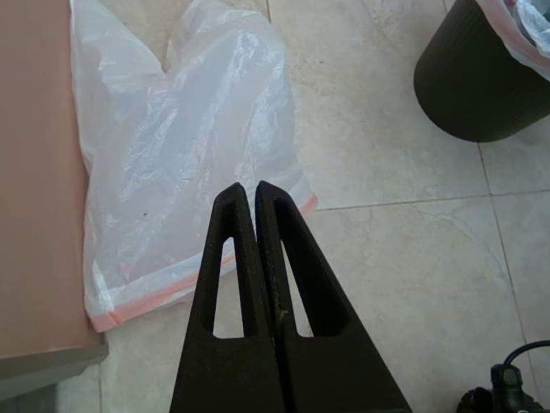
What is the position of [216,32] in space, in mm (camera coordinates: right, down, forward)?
(-83, -239, 639)

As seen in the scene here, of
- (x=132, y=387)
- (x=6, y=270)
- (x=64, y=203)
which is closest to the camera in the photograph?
(x=6, y=270)

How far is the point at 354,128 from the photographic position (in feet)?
2.52

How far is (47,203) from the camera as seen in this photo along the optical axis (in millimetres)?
458

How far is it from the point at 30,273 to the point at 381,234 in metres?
0.50

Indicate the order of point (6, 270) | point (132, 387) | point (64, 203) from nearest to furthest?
point (6, 270)
point (64, 203)
point (132, 387)

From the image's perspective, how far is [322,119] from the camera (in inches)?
30.06

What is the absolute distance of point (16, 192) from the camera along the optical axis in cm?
38.6

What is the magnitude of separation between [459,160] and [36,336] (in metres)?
0.66

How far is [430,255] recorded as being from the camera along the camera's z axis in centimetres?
72.6

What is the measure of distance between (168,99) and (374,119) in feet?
1.17

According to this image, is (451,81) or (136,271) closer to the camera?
(136,271)

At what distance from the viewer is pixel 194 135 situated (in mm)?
580

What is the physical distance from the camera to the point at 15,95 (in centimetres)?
39.8

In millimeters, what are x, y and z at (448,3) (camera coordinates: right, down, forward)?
(300, -357, 867)

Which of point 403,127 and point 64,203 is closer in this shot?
point 64,203

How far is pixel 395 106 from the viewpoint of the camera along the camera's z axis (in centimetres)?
79.0

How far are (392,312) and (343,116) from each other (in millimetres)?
315

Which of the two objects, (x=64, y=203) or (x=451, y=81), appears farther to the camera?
(x=451, y=81)

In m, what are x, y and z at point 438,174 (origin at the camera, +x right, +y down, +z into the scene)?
(0.252, -0.049, 0.764)

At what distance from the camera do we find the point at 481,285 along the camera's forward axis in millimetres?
724

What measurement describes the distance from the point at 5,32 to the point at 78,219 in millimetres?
236

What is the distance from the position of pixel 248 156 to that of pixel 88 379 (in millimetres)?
393
